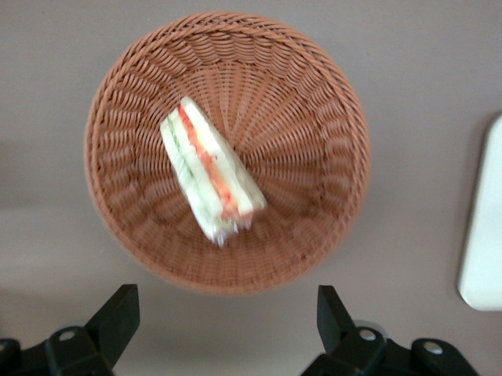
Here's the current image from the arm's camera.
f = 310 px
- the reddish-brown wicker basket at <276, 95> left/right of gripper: right
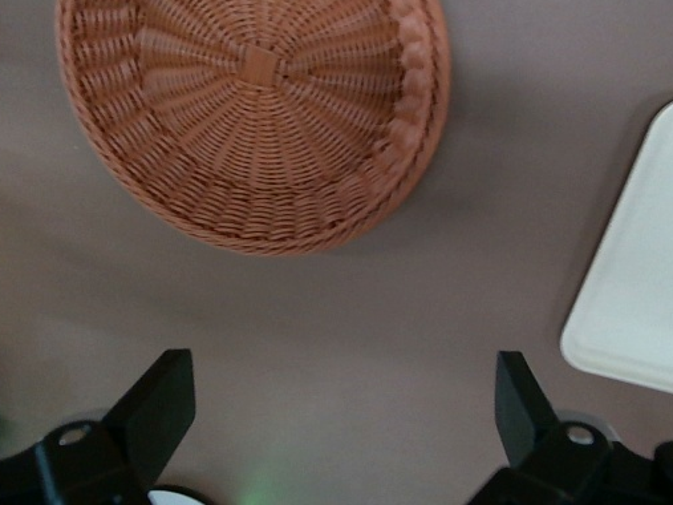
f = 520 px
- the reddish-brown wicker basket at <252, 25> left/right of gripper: left
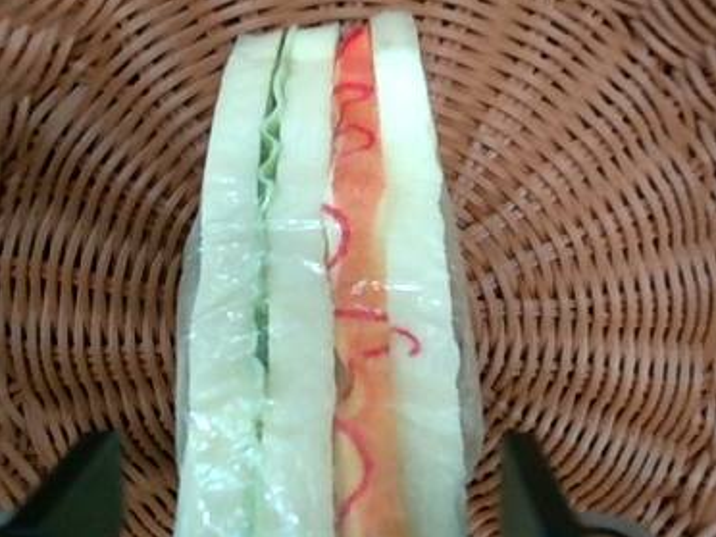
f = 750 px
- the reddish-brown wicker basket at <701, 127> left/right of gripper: right
